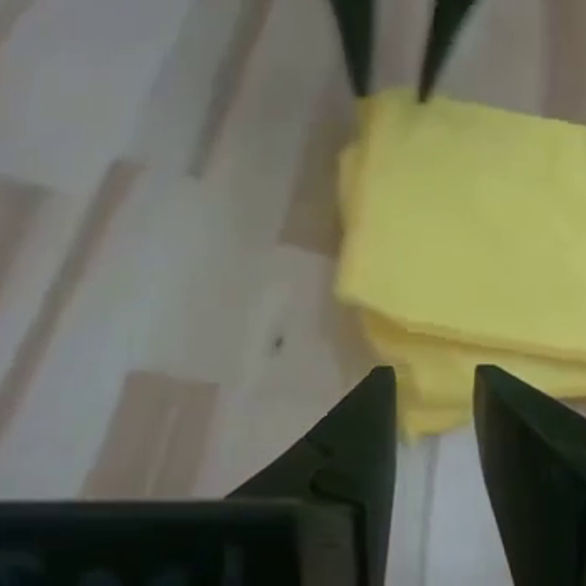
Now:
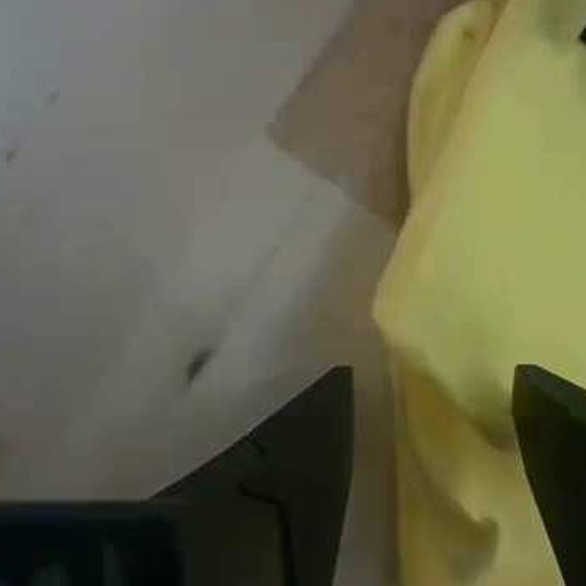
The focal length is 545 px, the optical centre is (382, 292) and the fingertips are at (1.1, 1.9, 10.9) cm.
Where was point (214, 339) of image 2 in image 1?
[283, 330]
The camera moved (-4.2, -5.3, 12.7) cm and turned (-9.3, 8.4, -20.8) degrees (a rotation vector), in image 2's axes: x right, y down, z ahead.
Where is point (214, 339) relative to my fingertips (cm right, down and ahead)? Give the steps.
In image 1: (283, 330)
Lens distortion: small
With the camera's turn undone = (283, 330) rotated by (9.3, -8.4, 20.8) degrees = (207, 188)
Parallax in y = 188 − 339 = -151 px
Pixels from centre = 188 − 292 = -104 px
Depth = (focal length × move down − pixels from centre × move ahead) / parallax = (545 × (-5.3) − (-104) × 12.7) / (-151) = (-2888.5 − (-1320.8)) / (-151) = -1567.7 / (-151) = 10.4 cm
Right of the camera = (x − centre x) × depth / focal length = (214 − 382) × 10.4 / 545 = -3.2 cm
Down from the camera = (y − centre y) × depth / focal length = (339 − 292) × 10.4 / 545 = 0.9 cm
Offset = (right, down, depth) − fingertips = (-3.2, 0.9, 10.4) − (1.1, 1.9, 10.9) = (-4.3, -1.0, -0.5) cm
Between the fingers? maybe
